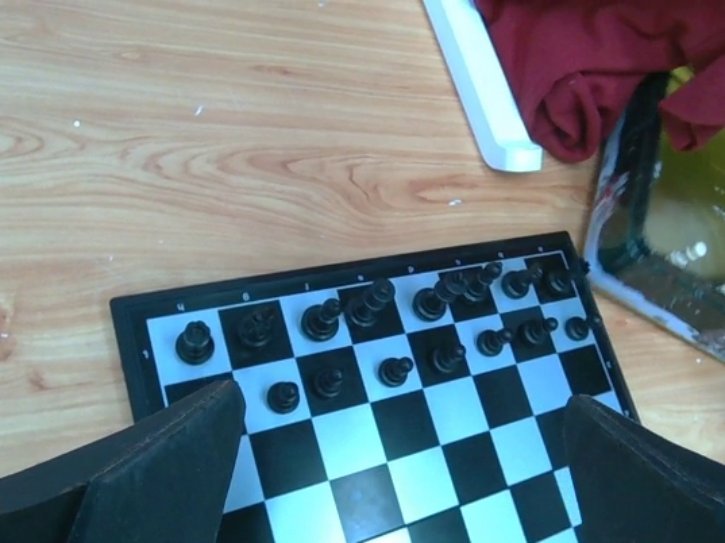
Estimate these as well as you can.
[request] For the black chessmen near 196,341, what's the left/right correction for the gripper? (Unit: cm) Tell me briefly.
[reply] Something like 9.7cm to the left.
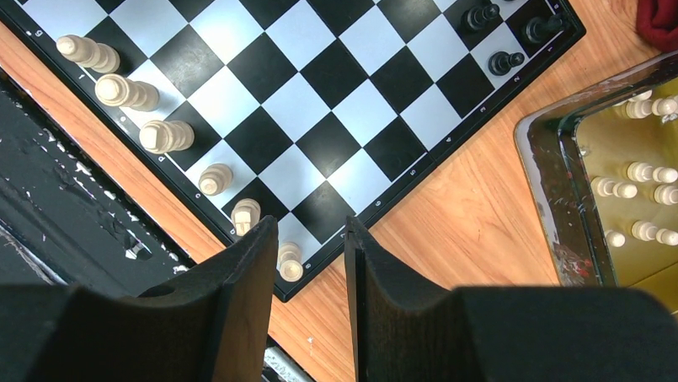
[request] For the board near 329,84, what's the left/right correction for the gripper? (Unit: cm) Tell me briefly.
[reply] Something like 0.8cm to the right.
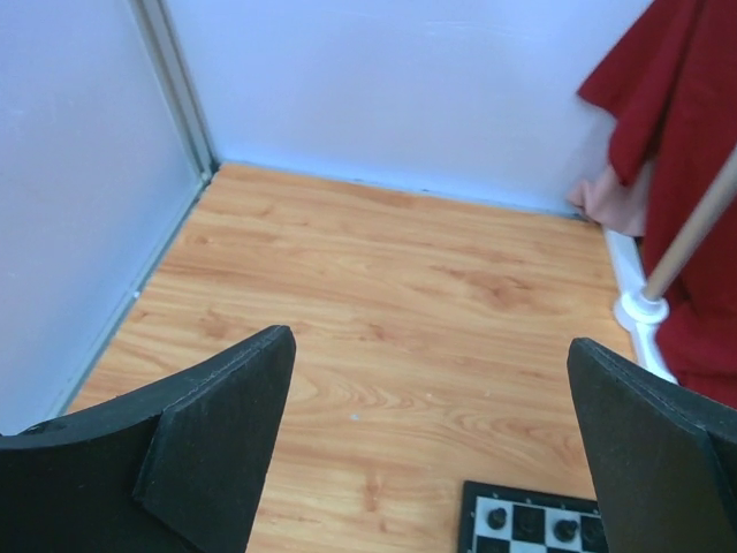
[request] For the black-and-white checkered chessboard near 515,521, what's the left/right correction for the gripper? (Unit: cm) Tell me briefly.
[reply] Something like 7.6cm to the right.
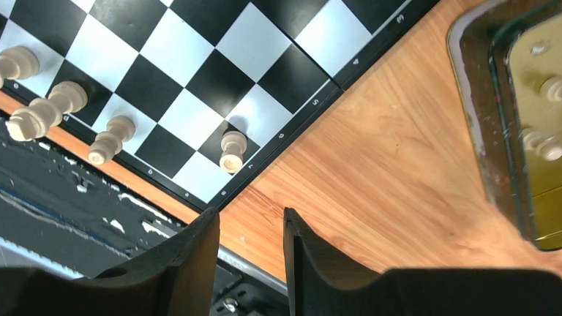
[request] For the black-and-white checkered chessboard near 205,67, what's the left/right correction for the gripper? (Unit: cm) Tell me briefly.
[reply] Something like 2.9cm to the left.
